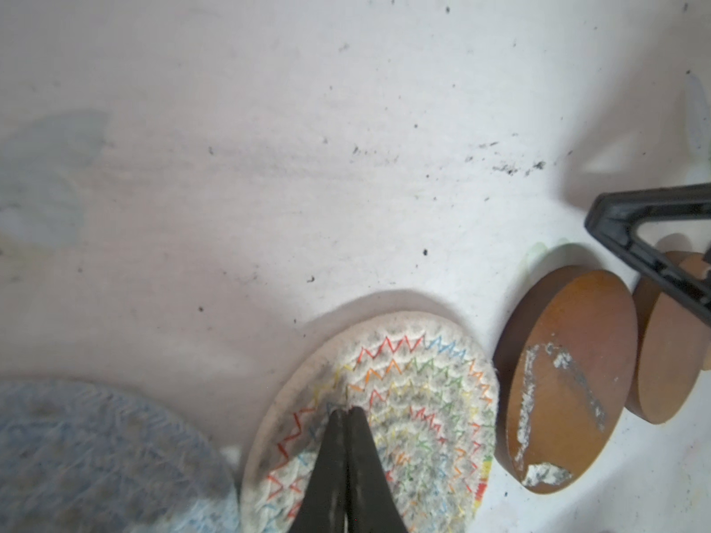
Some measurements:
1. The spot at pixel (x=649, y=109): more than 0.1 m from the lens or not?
yep
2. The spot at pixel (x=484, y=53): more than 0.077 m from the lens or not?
yep
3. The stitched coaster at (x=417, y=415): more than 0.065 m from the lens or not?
yep
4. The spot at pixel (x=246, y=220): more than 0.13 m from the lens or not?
nope
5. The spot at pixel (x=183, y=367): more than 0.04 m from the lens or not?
yep
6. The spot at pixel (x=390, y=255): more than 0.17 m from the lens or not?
nope
